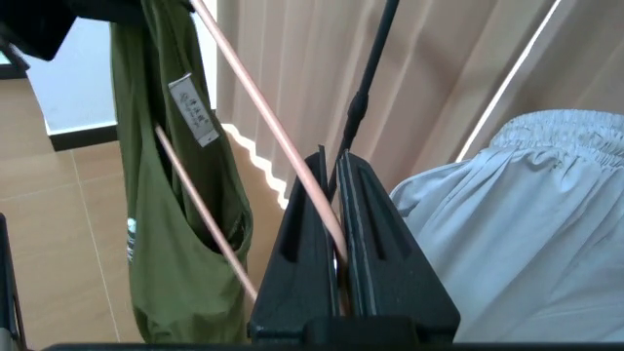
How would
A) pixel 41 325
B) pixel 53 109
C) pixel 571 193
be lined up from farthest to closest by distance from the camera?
pixel 53 109
pixel 41 325
pixel 571 193

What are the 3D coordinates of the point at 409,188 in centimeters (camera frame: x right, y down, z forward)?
(10.8, 1.4, 34.4)

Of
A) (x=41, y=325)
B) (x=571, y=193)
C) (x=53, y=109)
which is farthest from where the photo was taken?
(x=53, y=109)

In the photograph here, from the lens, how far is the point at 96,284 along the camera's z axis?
1.089 metres

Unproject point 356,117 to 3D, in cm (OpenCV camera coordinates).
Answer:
(8.6, -10.9, 58.8)

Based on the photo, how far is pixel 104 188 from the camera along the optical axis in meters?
1.381

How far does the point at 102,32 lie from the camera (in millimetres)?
1312

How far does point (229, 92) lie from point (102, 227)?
821 millimetres

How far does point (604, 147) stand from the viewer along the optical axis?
0.846 ft

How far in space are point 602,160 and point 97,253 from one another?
1.407m

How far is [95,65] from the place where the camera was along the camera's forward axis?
1.373m

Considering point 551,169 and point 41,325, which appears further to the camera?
point 41,325

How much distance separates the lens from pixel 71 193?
1.341 m

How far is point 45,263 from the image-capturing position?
111.5 centimetres

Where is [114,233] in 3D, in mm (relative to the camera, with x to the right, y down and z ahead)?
(-768, 225, 1237)

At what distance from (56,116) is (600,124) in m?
1.828

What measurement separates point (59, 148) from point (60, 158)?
0.070 meters

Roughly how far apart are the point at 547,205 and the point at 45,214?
160.6 centimetres

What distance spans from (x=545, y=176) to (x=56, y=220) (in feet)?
5.112

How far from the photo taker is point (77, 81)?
1.373 metres

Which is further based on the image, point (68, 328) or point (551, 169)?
point (68, 328)

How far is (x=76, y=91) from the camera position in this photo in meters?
1.398

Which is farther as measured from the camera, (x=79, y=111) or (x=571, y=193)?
(x=79, y=111)
